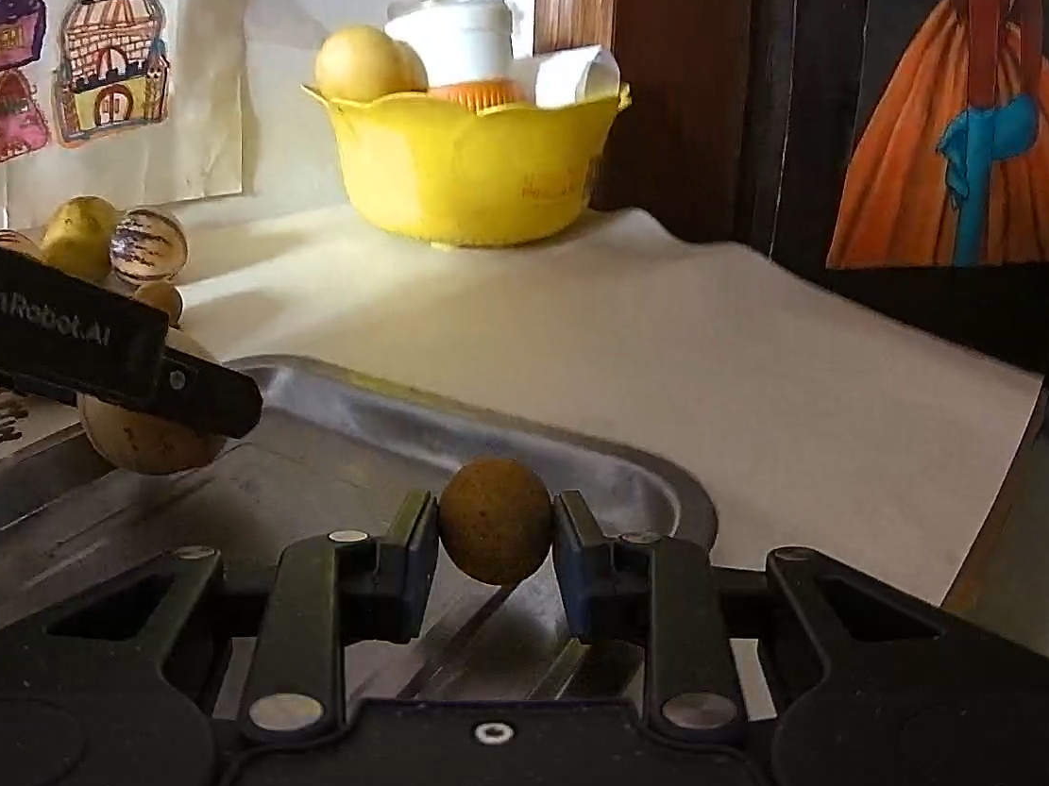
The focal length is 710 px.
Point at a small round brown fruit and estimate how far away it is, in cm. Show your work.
Location: (496, 520)
Opposite edges: (495, 458), (495, 585)
Span in pixels = 585 - 458 = 127 px
Physical span ~ 2.4 cm
Depth = focal length * physical span / span in pixels = 710 * 2.4 / 127 = 13.4 cm
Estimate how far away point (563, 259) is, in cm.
43.4
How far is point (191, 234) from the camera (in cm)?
46.2
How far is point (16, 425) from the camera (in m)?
0.237
